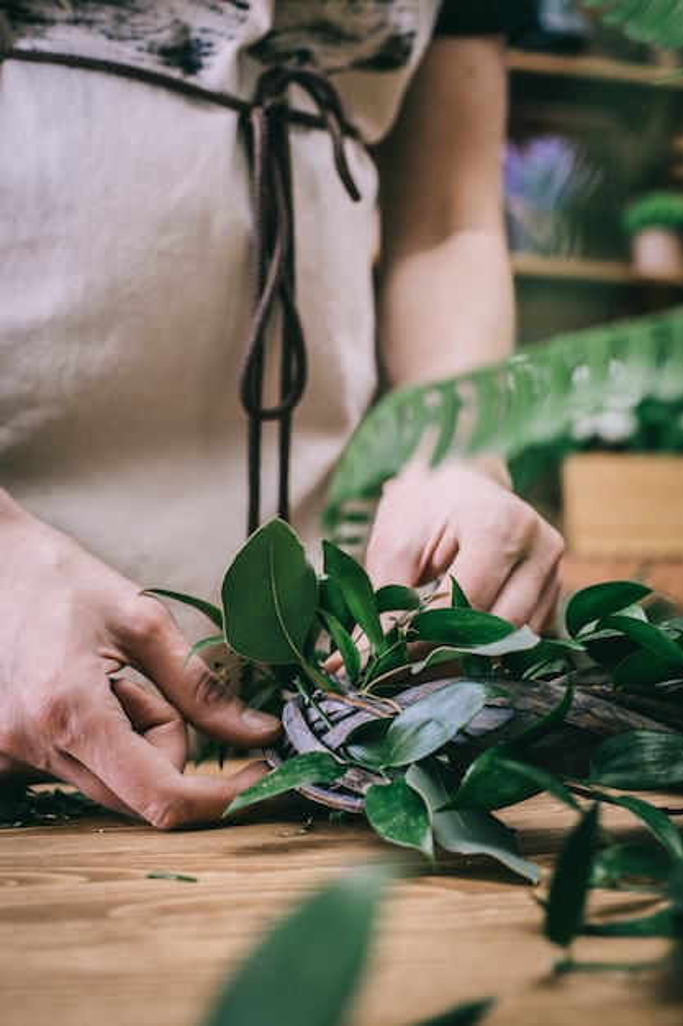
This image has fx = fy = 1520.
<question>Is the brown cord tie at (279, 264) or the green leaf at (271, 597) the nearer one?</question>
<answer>green leaf</answer>
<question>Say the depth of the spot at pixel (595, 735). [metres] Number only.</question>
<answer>0.612</answer>
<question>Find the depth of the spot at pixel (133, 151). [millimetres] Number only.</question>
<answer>900</answer>
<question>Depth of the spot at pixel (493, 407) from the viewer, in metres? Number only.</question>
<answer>0.560</answer>
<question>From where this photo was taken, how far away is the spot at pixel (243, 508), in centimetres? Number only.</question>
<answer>96.6</answer>
